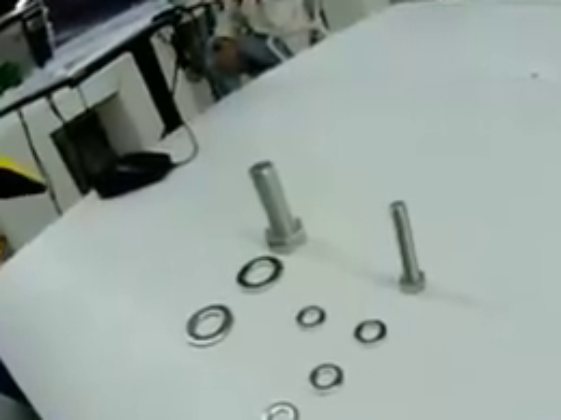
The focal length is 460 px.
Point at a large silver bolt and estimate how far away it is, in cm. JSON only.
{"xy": [285, 233], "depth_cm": 34.4}
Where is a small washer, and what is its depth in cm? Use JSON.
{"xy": [210, 322], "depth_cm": 30.9}
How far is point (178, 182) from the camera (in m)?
0.524
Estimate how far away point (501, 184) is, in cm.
33.2
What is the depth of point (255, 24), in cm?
207.2
